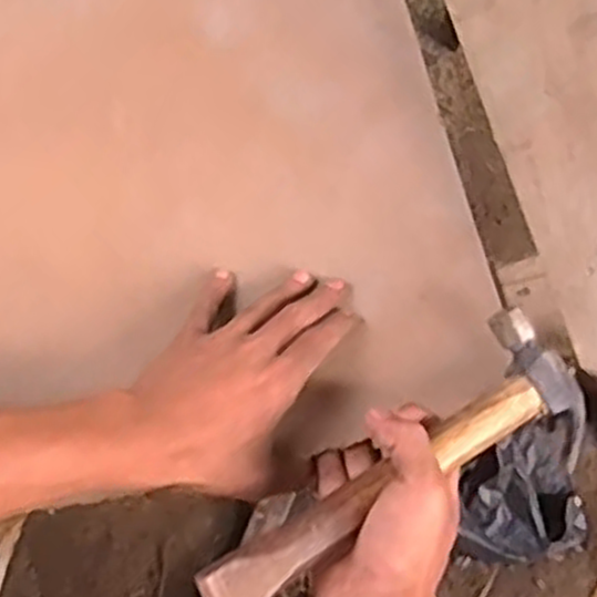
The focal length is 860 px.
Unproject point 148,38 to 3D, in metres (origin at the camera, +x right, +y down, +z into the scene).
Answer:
(-0.113, -0.197, 0.644)

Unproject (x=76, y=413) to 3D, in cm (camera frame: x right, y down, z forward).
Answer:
(-11.0, 5.7, 42.8)

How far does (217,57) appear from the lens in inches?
25.06

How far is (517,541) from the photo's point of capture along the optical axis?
2.581ft

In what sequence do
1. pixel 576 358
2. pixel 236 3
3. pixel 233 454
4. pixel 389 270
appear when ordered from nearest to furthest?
pixel 233 454
pixel 576 358
pixel 389 270
pixel 236 3

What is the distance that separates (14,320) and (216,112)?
0.206 meters

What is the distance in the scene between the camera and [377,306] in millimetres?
568

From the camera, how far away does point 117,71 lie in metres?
0.636

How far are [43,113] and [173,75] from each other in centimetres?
10.0

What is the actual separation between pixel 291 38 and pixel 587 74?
0.215 m

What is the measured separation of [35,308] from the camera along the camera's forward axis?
0.560 metres

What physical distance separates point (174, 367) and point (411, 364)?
0.505ft

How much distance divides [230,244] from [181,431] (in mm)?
173

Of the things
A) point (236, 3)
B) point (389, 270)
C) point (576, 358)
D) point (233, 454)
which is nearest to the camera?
point (233, 454)

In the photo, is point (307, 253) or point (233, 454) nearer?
point (233, 454)

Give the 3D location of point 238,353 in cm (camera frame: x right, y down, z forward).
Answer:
(-3.4, 3.1, 48.9)

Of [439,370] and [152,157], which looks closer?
[439,370]

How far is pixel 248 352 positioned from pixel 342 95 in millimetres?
234

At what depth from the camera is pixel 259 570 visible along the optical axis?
1.373ft

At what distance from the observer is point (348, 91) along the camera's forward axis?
0.630 metres

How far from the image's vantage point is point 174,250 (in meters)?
0.589

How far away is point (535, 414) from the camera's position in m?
0.501
